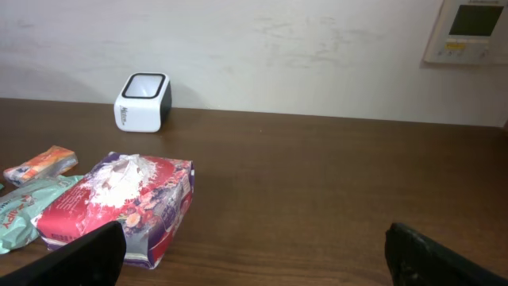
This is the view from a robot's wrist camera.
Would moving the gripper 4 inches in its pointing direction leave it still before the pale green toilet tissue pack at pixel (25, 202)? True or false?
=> true
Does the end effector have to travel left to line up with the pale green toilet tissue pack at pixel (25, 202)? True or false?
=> true
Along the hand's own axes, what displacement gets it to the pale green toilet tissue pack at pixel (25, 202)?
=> left 10.1 inches, down 4.4 inches, forward 6.4 inches
